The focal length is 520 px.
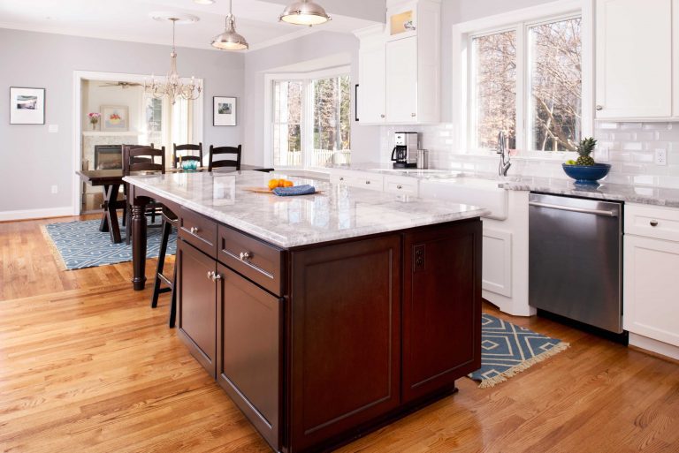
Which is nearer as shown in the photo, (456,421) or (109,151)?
(456,421)

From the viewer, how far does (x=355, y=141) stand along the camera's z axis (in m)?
6.25

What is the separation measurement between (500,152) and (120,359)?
3.12 meters

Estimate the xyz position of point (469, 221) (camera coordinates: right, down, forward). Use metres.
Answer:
(0.58, -0.02, 2.32)

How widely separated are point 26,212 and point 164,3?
4672mm

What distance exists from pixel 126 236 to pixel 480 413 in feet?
15.1

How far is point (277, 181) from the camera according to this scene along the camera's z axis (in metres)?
3.01

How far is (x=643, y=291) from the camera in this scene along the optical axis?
286 cm

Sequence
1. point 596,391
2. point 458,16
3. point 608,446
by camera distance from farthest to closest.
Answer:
point 458,16, point 596,391, point 608,446

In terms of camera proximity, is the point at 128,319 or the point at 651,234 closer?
the point at 651,234

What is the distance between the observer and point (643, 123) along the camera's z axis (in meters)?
3.38

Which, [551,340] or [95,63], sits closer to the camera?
[551,340]

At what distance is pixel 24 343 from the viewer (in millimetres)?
3043

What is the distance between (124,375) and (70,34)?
6.42 m

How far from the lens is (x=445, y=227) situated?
2217 millimetres

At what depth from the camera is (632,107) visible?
10.3 feet

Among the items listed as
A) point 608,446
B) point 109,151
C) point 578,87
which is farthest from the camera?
point 109,151

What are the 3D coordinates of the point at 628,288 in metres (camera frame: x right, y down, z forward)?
(1.62, 0.35, 2.92)

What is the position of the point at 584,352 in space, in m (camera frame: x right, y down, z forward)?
(1.39, 0.72, 2.94)

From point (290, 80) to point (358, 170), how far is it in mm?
3845

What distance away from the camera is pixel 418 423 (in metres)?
2.21

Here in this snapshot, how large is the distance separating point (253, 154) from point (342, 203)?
6614 millimetres

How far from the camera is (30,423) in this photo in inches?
86.2
